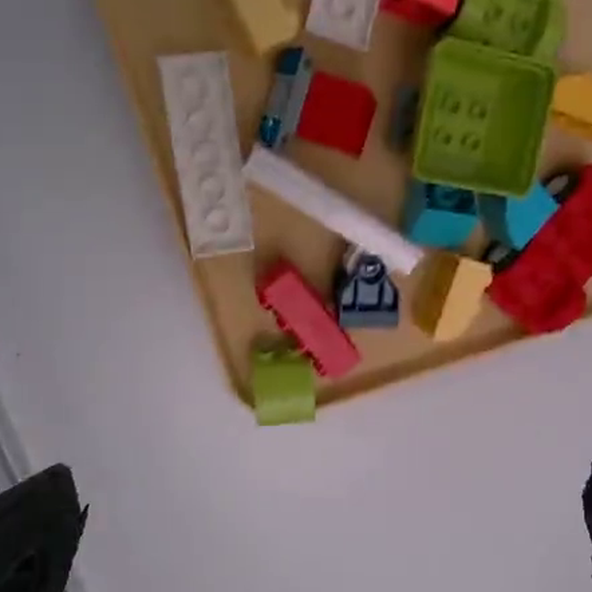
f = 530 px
* **the small green block width (real):** 0.034 m
* **the green car distance from lens:** 0.254 m
* **distance camera to the green box:** 0.261 m
